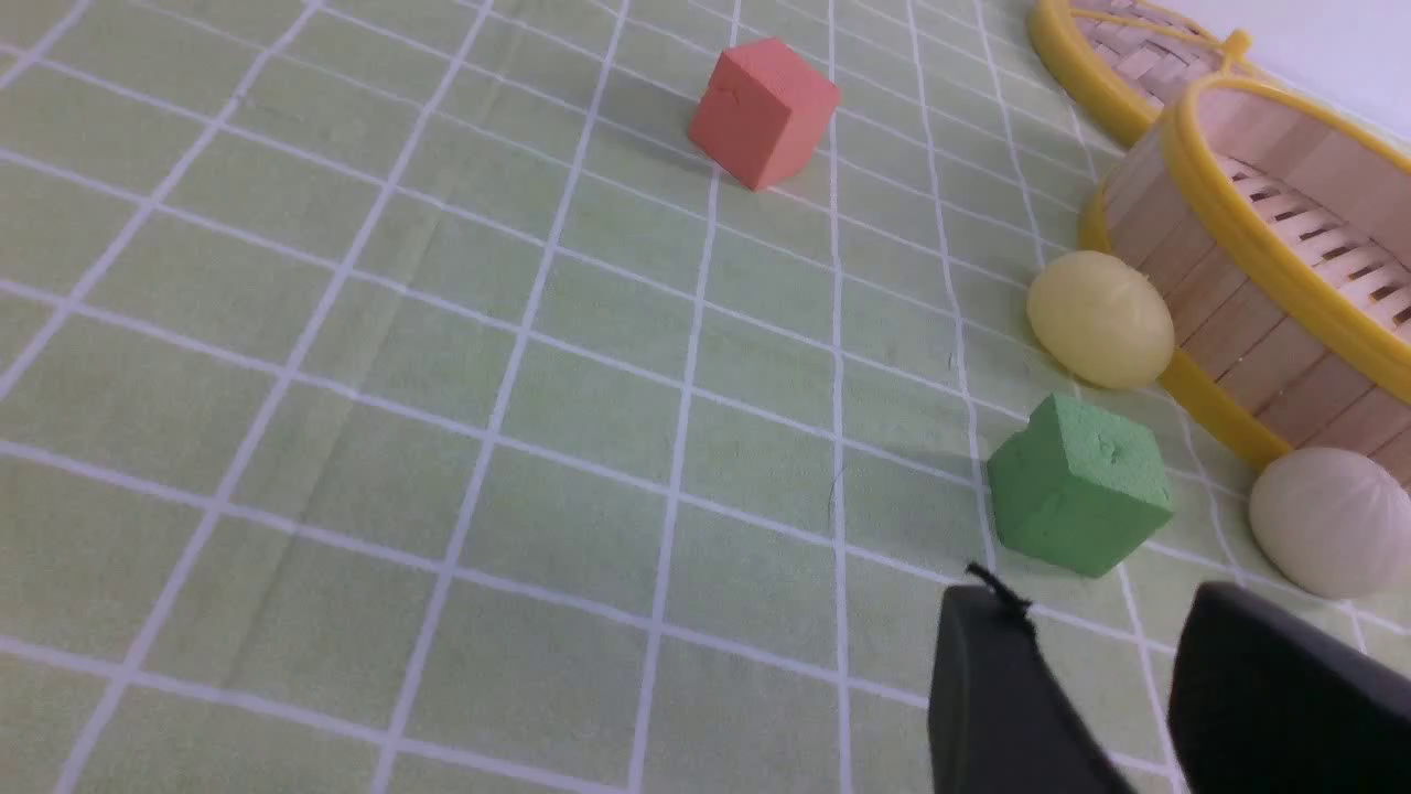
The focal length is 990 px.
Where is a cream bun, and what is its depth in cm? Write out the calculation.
Location: (1328, 525)
Endpoints: (1329, 448), (1329, 599)
Apparent size = 599 - 448 = 151 px
Real size ≈ 5.0 cm
Distance from the camera = focal length * real size / apparent size = 990 * 5.0 / 151 = 32.8 cm
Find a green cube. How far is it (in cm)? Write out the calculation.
Location: (1080, 484)
Endpoints: (993, 453), (1167, 522)
Apparent size = sqrt((1167 - 993)^2 + (522 - 453)^2) = 187 px
Real size ≈ 5.2 cm
Distance from the camera = focal length * real size / apparent size = 990 * 5.2 / 187 = 27.5 cm
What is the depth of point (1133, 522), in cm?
27.8
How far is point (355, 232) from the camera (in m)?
0.273
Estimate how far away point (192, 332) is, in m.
0.233
